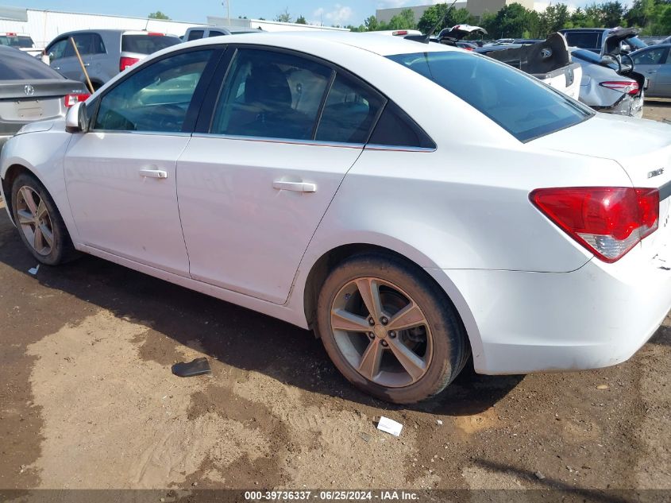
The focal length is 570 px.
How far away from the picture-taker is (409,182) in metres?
2.46

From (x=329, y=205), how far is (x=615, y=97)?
275 inches

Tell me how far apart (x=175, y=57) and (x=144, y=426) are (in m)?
2.19

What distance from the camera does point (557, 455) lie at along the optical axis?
8.21 feet

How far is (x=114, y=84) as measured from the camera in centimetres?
381

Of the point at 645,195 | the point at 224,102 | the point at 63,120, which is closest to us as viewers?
the point at 645,195

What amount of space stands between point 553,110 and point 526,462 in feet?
5.72

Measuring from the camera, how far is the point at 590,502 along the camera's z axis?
2.24m

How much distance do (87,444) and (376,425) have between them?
1374 mm

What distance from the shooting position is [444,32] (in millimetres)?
4676

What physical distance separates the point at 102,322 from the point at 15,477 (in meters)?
1.44

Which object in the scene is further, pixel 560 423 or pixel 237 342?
pixel 237 342

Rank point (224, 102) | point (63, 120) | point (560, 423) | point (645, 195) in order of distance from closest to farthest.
point (645, 195)
point (560, 423)
point (224, 102)
point (63, 120)

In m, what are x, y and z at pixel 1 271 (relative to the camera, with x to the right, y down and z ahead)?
(-2.76, 0.16, 4.68)

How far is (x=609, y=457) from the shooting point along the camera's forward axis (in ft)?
8.11

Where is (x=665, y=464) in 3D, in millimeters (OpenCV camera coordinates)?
(1399, 903, 2404)

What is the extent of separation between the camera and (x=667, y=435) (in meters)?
2.57

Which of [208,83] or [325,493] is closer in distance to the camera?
[325,493]

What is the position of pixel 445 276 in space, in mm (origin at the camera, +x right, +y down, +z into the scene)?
(464, 104, 2400)

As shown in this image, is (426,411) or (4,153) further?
(4,153)

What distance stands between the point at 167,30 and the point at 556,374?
4646 centimetres

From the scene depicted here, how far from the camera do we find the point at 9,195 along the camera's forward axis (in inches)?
187

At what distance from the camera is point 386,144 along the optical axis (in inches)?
103
